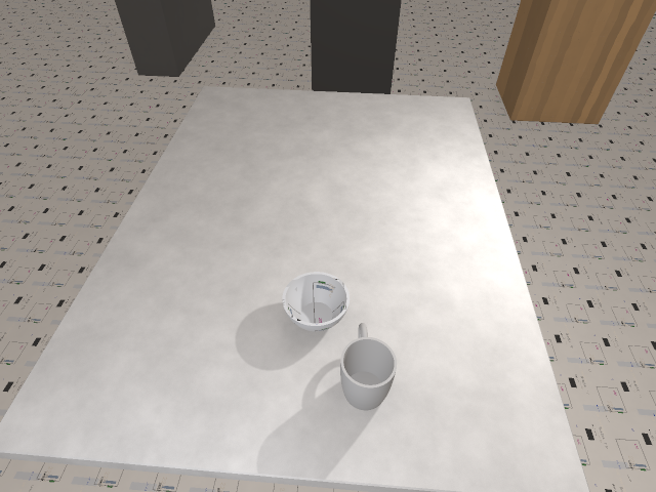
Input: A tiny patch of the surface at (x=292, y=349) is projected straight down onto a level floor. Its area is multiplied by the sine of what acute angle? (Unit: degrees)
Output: 90
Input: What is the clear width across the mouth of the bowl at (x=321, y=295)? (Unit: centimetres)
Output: 9.3
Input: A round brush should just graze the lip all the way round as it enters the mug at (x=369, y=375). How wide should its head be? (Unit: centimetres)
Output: 6.5
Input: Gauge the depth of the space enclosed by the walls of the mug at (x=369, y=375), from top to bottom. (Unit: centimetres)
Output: 7.8
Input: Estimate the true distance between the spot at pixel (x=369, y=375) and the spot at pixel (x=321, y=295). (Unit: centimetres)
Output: 15.3
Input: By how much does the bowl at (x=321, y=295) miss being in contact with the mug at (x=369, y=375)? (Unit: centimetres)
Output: 2.9
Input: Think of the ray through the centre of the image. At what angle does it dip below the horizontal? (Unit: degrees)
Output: 46
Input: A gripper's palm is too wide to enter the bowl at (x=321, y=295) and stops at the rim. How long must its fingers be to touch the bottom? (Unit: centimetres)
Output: 4.6
